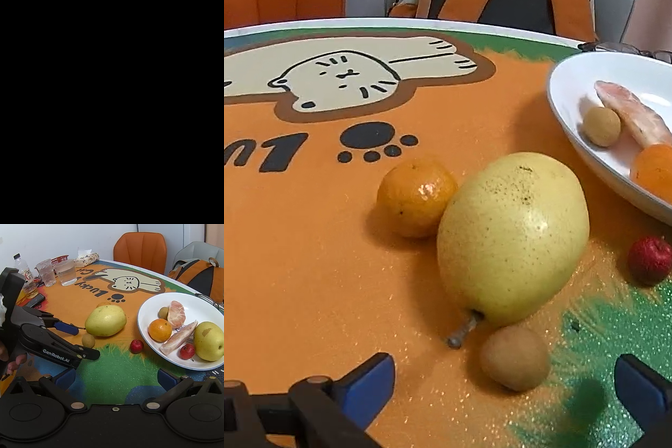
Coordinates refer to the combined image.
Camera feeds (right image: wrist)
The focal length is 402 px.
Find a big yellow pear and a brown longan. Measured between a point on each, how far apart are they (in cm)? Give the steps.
Big yellow pear: at (511, 236), depth ≈ 14.0 cm
Brown longan: at (513, 356), depth ≈ 14.7 cm
Gap in the image plane ≈ 4.4 cm
Depth gap = 14.7 - 14.0 = 0.7 cm
Total distance = sqrt(gap in the image plane^2 + depth gap^2) = sqrt(4.4^2 + 0.7^2) = 4.5 cm
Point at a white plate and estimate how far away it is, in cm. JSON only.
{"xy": [567, 87], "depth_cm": 25.5}
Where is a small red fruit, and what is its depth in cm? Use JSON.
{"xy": [650, 259], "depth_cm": 19.1}
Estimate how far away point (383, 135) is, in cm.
24.9
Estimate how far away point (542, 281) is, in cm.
14.6
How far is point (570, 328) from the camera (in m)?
0.183
